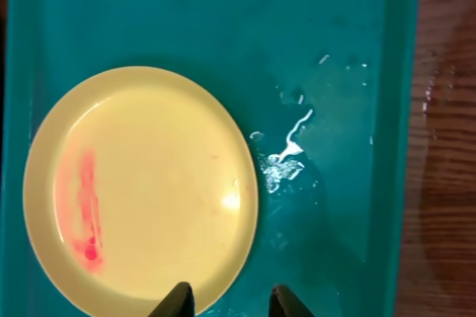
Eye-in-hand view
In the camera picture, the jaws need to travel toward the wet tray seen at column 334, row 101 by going up.
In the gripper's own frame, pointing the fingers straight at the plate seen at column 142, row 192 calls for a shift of 0.067 metres left and 0.040 metres down.
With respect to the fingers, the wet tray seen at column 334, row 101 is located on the right.
